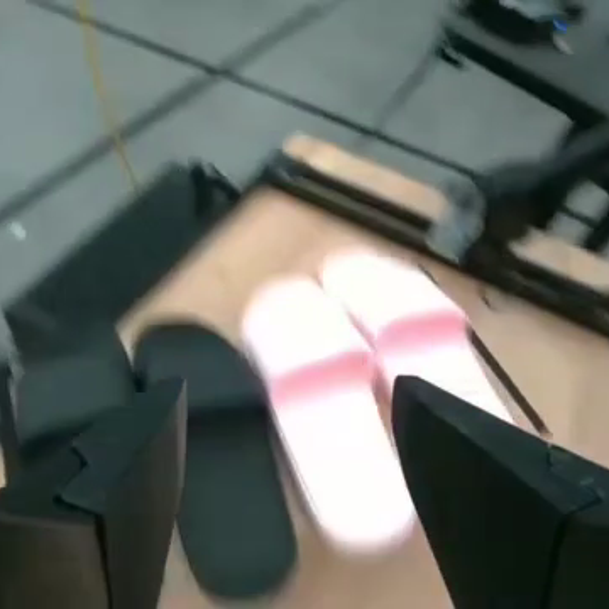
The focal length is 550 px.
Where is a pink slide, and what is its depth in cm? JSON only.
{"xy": [307, 347], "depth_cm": 45.3}
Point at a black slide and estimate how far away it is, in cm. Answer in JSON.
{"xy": [235, 530], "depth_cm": 37.0}
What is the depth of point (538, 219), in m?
0.74
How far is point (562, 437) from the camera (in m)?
0.67
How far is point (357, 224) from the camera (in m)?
0.88
